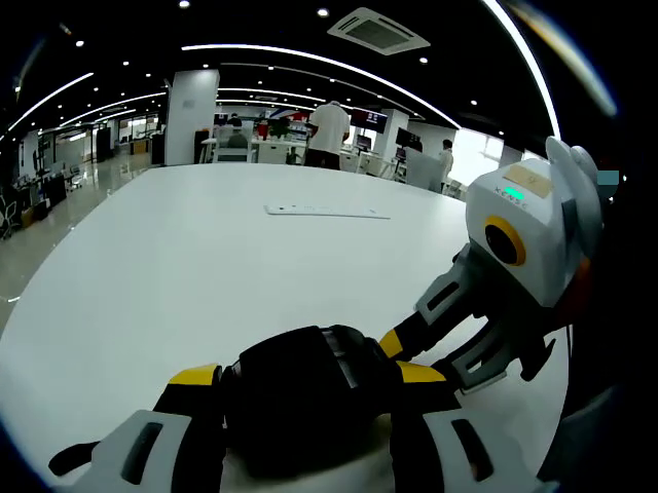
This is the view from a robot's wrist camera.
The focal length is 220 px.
For the spot at <191, 146> versus the spot at <442, 120>, the deeper object is the spot at <442, 120>.
A string stretched from the tape measure @ <298, 412> to the spot at <191, 146> would measure 18.0 feet.
The distance from the camera to the spot at <427, 222> is 1.6 feet.
Looking through the camera, the spot at <301, 105> is about 17.2 feet away.
The distance separating the spot at <301, 105> and the spot at <442, 120> is roughly 13.7 feet.
The difference in camera distance, the spot at <206, 107> minus the tape measure @ <298, 412>, is 11.9 feet.
The estimated depth of the spot at <462, 337> from the camera is 0.6 feet.
The spot at <188, 148> sits 12.8 feet from the camera.
